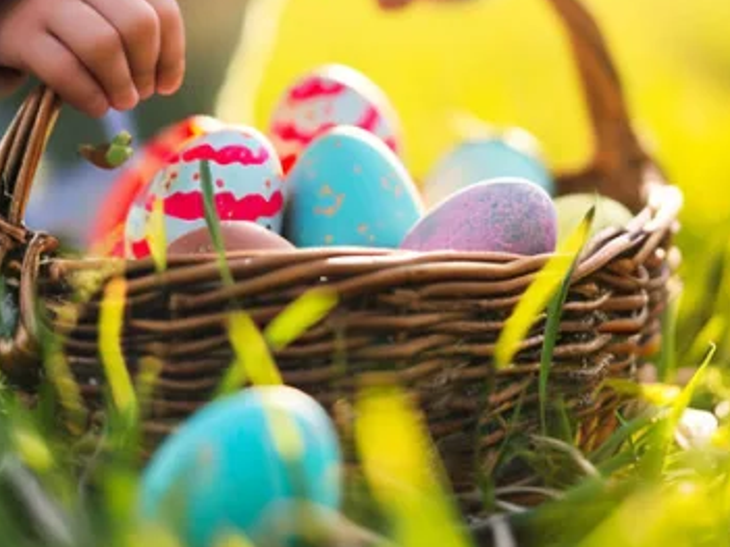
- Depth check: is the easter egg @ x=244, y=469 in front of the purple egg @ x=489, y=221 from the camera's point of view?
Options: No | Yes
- Yes
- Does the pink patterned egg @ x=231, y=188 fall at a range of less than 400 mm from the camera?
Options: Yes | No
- No
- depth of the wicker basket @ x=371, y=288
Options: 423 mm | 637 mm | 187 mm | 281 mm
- 637 mm
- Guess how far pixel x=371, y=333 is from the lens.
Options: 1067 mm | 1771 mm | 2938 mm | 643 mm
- 643 mm
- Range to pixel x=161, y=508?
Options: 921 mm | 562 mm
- 562 mm
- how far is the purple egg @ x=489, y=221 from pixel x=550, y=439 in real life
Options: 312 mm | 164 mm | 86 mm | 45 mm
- 86 mm
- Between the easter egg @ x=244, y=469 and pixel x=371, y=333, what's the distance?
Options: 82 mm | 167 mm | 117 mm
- 82 mm
